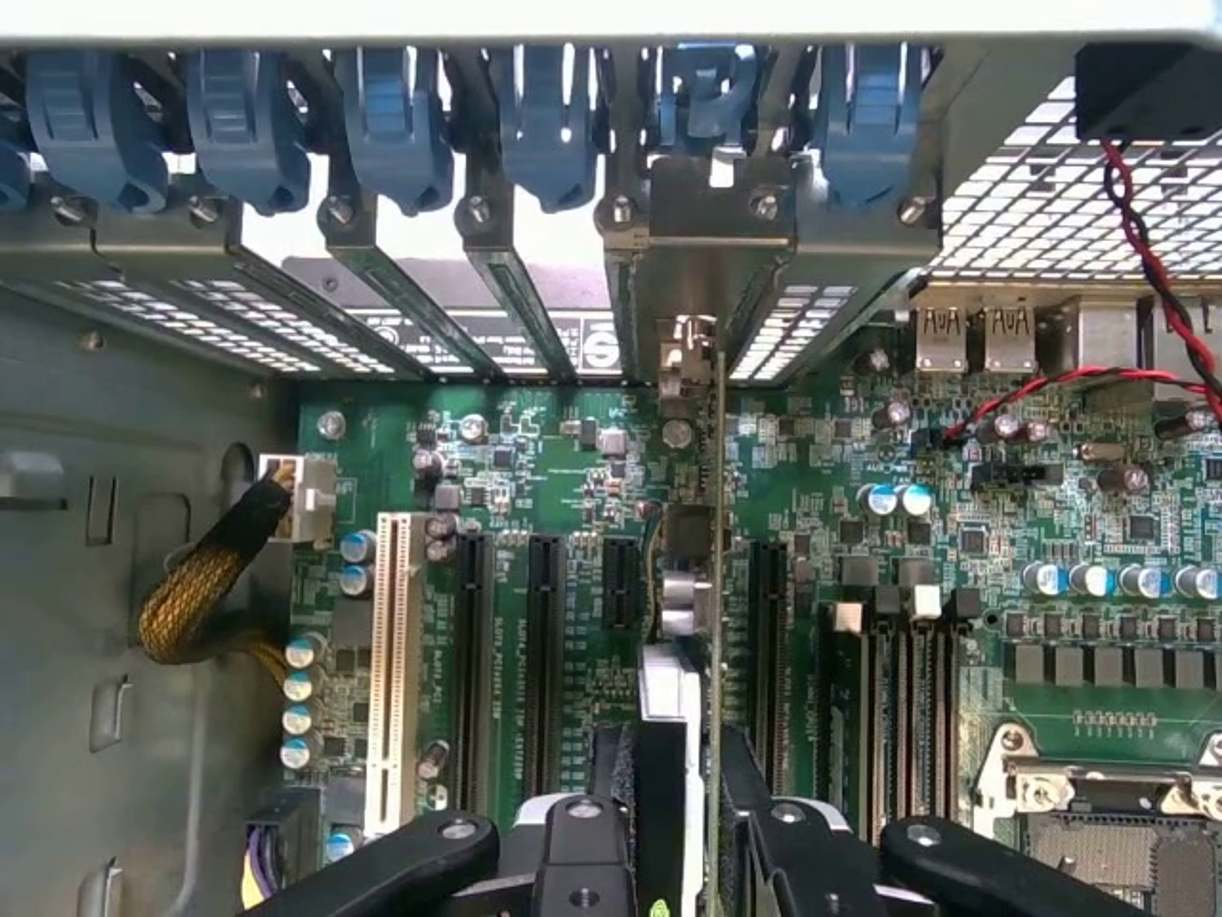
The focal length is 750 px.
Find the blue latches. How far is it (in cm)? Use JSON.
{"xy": [401, 136], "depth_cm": 9.5}
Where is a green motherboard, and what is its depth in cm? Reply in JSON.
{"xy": [535, 442], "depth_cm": 21.9}
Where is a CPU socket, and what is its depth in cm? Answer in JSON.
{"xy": [1129, 801], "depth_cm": 20.1}
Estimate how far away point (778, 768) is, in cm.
20.6
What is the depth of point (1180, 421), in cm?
20.2
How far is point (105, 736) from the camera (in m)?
0.16
